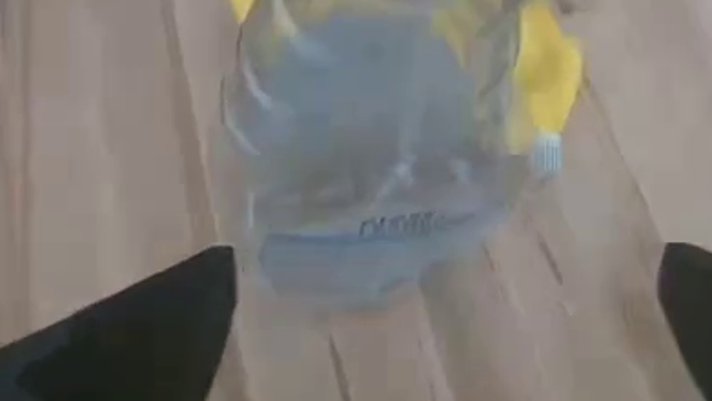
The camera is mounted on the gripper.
Seen from the camera, the spot at pixel <587, 361> lies at a depth of 267 millimetres.
Of the spot at pixel <348, 394> and the spot at pixel <521, 106>, the shallower in depth is the spot at pixel <348, 394>.
Looking through the camera, the spot at pixel <514, 221> is about 291 millimetres away.
The range from the camera to the spot at pixel <565, 248> is 286 millimetres.
The camera sees the spot at pixel <585, 188> at a depth of 298 millimetres.
The spot at pixel <636, 135> is at a depth of 310 millimetres.
